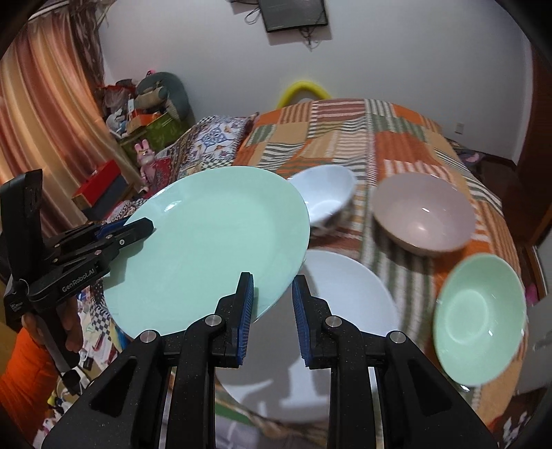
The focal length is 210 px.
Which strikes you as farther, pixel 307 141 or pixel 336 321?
pixel 307 141

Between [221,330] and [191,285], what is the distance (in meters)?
0.087

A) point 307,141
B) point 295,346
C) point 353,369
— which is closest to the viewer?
point 353,369

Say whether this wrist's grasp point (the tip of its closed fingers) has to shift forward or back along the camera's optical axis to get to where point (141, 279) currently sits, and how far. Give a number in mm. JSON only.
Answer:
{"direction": "forward", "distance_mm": 27}

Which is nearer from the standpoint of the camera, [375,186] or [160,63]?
[375,186]

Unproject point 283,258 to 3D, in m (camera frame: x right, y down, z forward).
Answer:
(0.008, 0.019, 0.140)

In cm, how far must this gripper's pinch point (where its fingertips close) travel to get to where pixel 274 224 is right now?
5.6

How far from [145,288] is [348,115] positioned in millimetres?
737

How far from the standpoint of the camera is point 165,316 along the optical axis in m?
0.133

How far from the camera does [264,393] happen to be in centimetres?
16.6

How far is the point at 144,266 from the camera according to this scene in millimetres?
165

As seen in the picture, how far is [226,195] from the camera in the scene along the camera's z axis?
0.680 ft

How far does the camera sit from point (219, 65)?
1.193 metres

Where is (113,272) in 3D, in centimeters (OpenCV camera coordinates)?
(-14.3, 3.9, 15.3)

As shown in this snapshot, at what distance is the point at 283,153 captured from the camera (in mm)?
616

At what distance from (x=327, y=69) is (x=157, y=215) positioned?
1478 mm

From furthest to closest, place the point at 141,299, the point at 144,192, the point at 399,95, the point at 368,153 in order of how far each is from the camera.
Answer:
the point at 399,95 > the point at 144,192 > the point at 368,153 > the point at 141,299

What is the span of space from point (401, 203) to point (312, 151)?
27.6 centimetres

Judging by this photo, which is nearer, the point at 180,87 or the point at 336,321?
the point at 336,321

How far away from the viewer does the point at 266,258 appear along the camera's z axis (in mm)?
150

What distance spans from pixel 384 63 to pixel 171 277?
1619 mm

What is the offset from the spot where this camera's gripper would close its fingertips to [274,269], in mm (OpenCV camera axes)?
(2, -11, 9)

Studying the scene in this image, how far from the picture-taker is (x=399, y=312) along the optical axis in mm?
193

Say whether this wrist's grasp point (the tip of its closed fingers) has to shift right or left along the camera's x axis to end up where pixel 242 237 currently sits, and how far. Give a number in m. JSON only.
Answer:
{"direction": "left", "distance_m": 0.024}

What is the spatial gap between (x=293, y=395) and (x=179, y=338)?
0.156 m

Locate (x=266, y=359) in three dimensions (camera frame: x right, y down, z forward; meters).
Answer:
(-0.005, 0.136, 0.194)

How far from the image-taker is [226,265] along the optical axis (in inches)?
6.21
